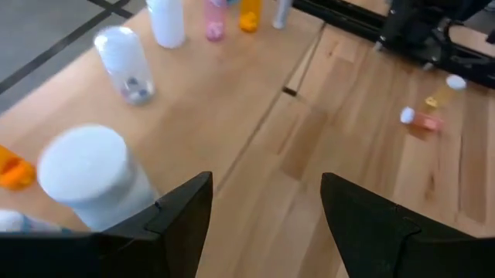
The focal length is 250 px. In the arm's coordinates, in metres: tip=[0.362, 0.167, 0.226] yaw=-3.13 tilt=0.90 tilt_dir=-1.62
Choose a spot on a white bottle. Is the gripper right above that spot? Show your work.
White bottle: pixel (85, 174)
Spot straight below the gripper: (243, 255)
Gap right in the picture ≈ -0.085 m
Gap up in the picture ≈ 0.005 m
Picture right, in the arm's axes = (cos(yaw), sin(yaw)) = (cos(-3.13), sin(-3.13)) = (-1.000, -0.012)
Picture up, in the arm's axes = (-sin(yaw), cos(yaw)) = (0.012, -1.000)
Move = gap right × picture right + gap up × picture up = -0.085 × (-1.000, -0.012) + 0.005 × (0.012, -1.000) = (0.085, -0.004) m
Target = tip + move = (0.362, 0.167) + (0.085, -0.004) = (0.447, 0.163) m
Distance to move = √(0.085² + (-0.004)²) = 0.085 m
Lined up (within 0.02 m)? 0.085 ≥ 0.02, so no
